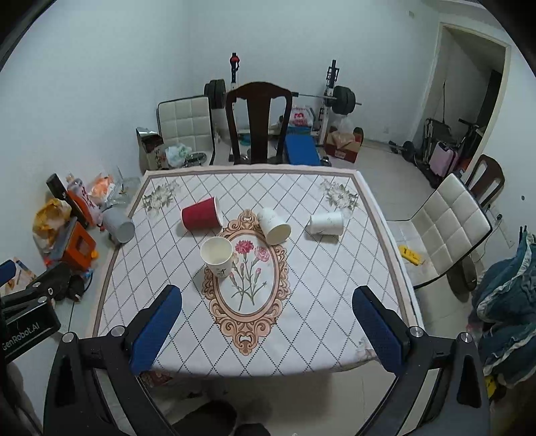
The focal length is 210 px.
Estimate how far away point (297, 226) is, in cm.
59.6
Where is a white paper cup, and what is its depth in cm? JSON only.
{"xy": [276, 230], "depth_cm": 51.7}
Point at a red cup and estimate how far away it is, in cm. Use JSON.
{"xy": [205, 214], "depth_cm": 52.9}
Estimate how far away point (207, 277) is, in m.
0.488
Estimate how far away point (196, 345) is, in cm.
38.1
